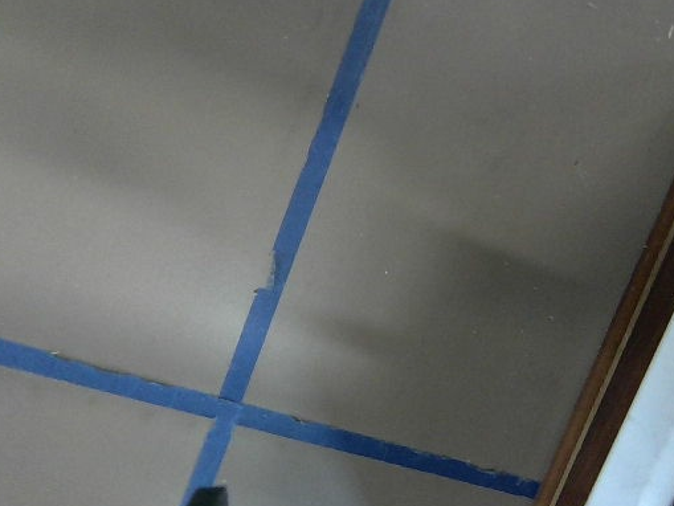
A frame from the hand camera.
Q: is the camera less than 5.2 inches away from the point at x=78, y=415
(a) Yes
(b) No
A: b
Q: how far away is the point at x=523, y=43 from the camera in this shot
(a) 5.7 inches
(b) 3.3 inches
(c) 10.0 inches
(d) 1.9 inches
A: c
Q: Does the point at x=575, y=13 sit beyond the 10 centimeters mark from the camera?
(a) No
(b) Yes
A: b
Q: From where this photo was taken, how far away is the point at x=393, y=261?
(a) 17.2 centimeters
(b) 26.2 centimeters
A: b
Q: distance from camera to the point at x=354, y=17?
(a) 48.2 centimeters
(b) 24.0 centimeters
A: b
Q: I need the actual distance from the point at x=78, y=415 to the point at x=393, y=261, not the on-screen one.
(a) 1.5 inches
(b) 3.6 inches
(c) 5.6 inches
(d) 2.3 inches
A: c
